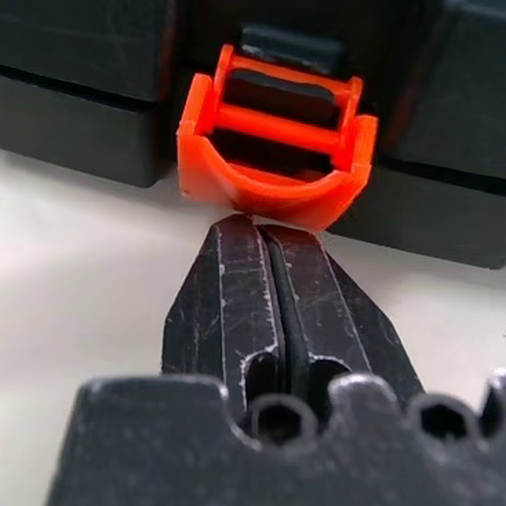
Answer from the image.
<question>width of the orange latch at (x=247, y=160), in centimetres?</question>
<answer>2.7 centimetres.</answer>
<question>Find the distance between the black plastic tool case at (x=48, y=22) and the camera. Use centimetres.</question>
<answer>7.8 centimetres.</answer>
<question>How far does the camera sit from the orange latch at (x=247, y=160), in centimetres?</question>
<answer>8.7 centimetres.</answer>
